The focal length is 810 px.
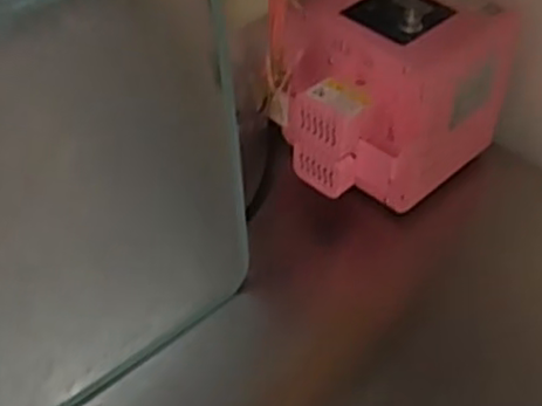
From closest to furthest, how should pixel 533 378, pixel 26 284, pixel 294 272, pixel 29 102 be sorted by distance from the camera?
pixel 29 102 < pixel 26 284 < pixel 294 272 < pixel 533 378

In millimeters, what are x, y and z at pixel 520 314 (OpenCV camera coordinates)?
(341, 152, 1075)

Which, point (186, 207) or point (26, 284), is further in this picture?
point (186, 207)

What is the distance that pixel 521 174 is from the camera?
99.0 centimetres

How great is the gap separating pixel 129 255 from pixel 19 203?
0.413ft

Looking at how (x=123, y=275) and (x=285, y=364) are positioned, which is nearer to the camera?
(x=123, y=275)

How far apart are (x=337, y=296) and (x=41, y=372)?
1.475 feet

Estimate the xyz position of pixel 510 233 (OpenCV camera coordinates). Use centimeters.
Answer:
(31.4, 4.0, 103.6)

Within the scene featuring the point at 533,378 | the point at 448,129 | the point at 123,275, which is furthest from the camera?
the point at 533,378

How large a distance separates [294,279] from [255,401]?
0.649ft

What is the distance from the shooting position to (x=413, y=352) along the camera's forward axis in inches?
45.39

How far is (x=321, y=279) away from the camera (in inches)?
38.59

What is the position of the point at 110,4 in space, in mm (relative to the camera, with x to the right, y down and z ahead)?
(-108, -134, 564)

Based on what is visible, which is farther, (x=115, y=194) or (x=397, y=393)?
(x=397, y=393)

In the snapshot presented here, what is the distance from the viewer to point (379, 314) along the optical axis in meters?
1.099

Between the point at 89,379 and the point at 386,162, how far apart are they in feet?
1.153

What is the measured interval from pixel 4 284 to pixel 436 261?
2.130 feet

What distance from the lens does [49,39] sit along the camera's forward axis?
0.543 meters

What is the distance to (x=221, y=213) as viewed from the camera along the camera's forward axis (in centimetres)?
73.6

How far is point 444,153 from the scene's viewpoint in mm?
875

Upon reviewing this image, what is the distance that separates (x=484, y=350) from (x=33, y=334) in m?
0.691

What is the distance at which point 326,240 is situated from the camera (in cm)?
94.4

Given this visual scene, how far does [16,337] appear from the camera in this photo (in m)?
0.633
